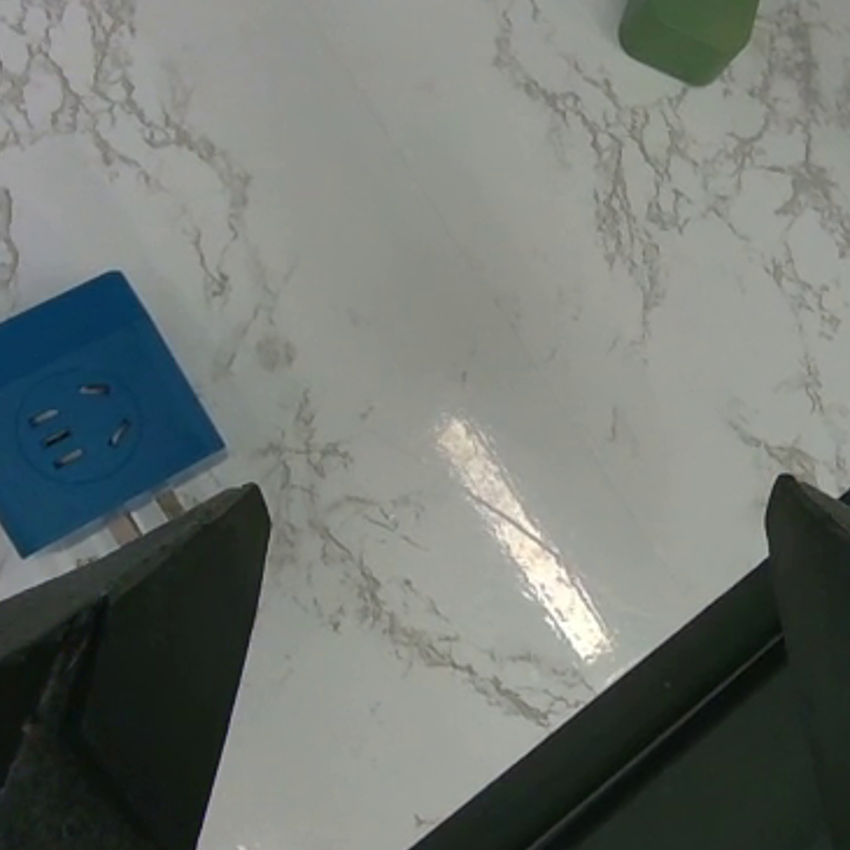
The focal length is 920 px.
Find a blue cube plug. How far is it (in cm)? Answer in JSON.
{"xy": [68, 408], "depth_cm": 24.2}
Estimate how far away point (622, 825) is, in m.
0.329
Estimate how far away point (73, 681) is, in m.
0.086
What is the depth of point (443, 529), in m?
0.327
